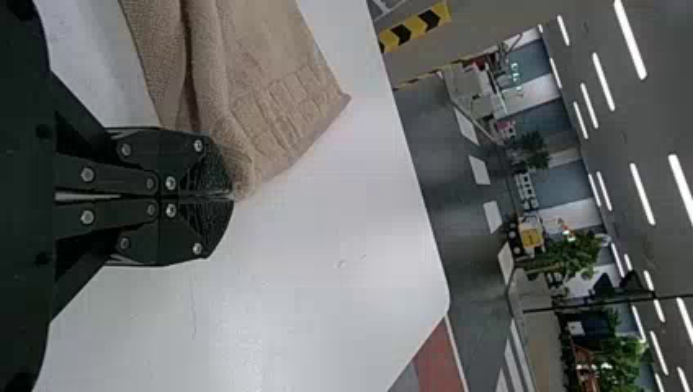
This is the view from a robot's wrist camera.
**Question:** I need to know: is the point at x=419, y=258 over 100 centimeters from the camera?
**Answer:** Nope.

